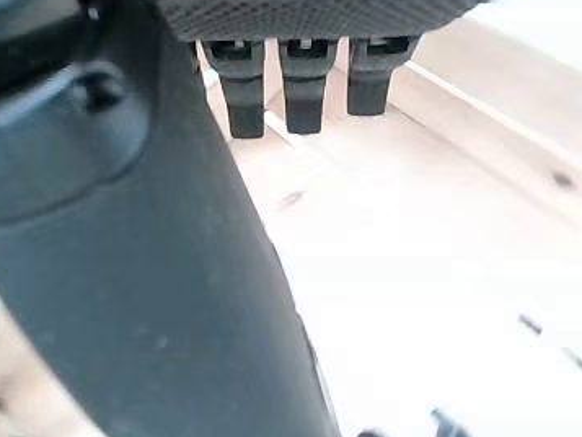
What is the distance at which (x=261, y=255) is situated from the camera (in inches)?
2.84

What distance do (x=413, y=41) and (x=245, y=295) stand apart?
0.076 meters

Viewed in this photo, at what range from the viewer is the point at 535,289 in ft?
0.828

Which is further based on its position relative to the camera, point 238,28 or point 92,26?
point 238,28

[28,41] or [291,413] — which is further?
[291,413]

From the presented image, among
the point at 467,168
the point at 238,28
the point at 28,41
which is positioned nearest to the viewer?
the point at 28,41

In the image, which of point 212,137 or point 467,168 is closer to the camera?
point 212,137

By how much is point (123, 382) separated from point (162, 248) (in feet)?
0.068

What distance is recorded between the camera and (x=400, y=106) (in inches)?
11.01

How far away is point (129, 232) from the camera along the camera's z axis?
0.186ft

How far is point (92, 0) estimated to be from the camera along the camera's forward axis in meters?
0.051

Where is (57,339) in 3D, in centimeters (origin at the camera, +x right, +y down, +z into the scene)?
(-2.9, 1.5, 6.0)

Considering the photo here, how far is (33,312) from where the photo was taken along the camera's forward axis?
57 millimetres

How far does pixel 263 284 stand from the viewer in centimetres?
7.1

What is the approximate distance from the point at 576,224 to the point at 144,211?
24.7cm

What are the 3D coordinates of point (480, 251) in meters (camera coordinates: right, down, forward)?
(0.094, 0.016, 0.262)

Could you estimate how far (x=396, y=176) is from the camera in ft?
0.919

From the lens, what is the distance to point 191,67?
0.060 metres

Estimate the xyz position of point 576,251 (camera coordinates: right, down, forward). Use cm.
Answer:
(13.4, 1.5, 25.1)

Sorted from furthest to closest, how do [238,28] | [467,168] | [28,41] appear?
1. [467,168]
2. [238,28]
3. [28,41]

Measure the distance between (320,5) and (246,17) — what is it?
11 millimetres

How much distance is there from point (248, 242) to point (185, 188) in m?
0.014

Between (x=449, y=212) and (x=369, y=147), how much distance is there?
0.186ft
